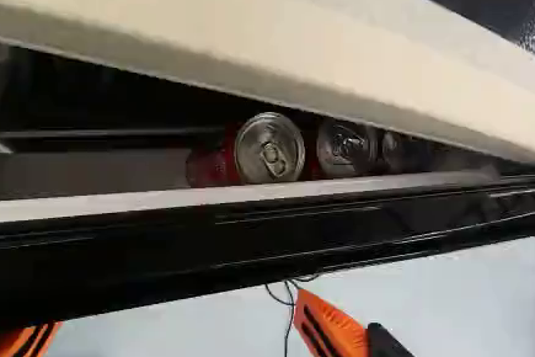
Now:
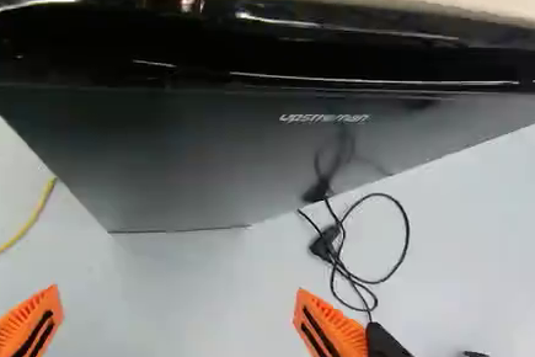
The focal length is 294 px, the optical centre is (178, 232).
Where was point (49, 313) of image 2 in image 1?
moved
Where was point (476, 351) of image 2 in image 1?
hidden
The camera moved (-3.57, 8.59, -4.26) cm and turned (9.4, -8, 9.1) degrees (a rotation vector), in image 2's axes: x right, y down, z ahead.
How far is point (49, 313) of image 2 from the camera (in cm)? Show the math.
Same point in image 1: it moved, so can't triangulate
Depth ~ 17.2 cm
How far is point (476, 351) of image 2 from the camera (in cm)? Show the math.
Same point in image 1: hidden, so can't triangulate
Depth ~ 105.9 cm
